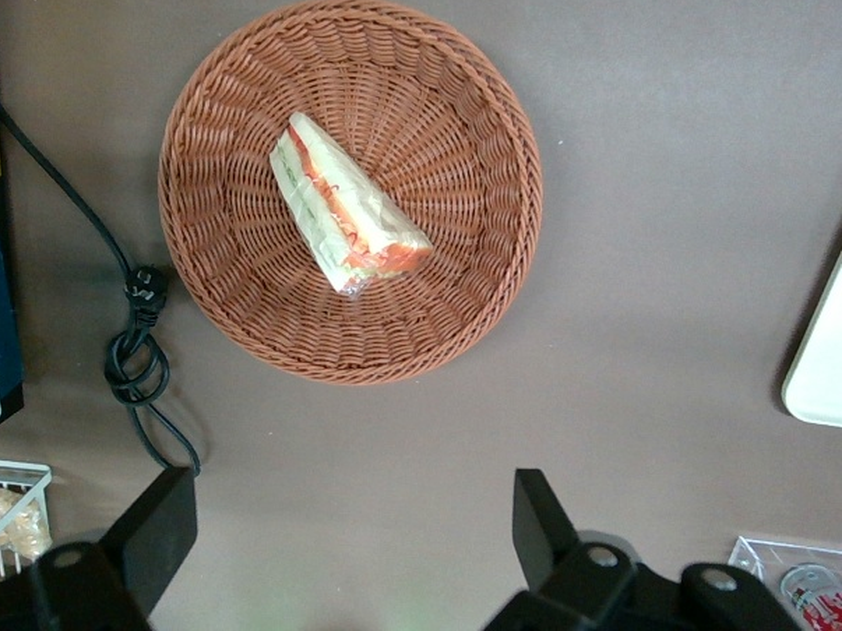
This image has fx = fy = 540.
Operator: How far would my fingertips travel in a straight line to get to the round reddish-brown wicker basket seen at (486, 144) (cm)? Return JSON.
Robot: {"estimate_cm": 32.1}
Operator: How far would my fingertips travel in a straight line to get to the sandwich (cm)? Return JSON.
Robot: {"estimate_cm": 22.6}
